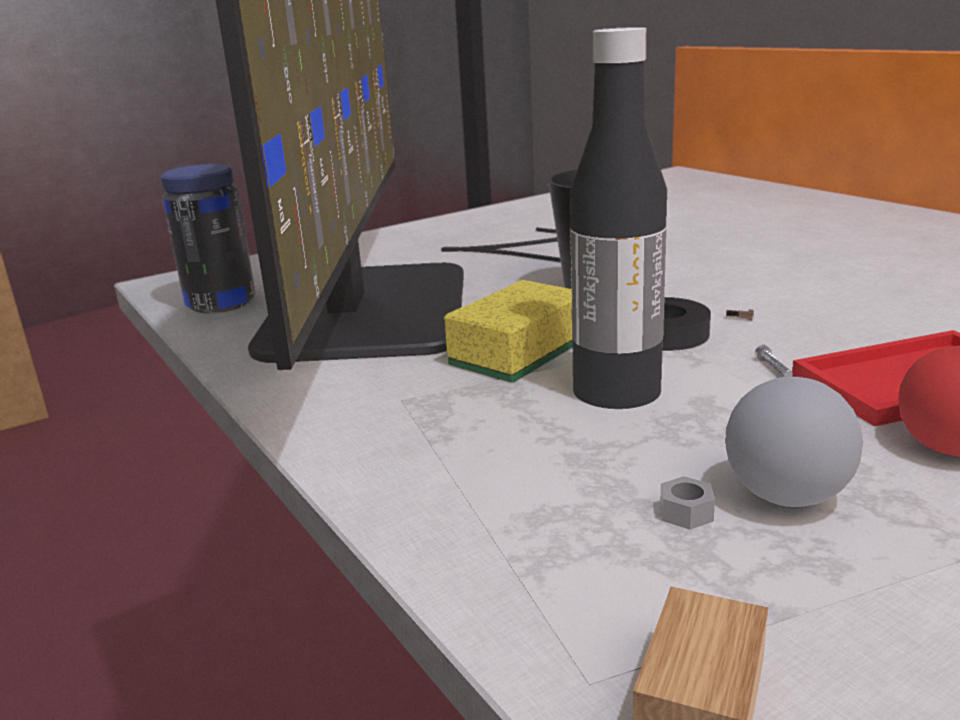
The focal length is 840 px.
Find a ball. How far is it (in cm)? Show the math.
Pixel: (794, 441)
Edge pixels: (794, 377), (794, 506)
Size in the image = 506 − 377 = 129 px
True size ≈ 6.4 cm
Depth = focal length × true size / size in the image = 840 × 6.4 / 129 = 41.7 cm
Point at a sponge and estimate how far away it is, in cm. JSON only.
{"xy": [511, 330], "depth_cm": 58.6}
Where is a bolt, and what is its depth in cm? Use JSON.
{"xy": [768, 357], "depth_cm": 59.9}
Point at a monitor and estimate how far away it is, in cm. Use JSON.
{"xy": [324, 184], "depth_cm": 57.1}
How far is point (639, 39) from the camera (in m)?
0.481
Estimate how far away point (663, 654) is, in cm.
31.1
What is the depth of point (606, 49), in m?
0.482
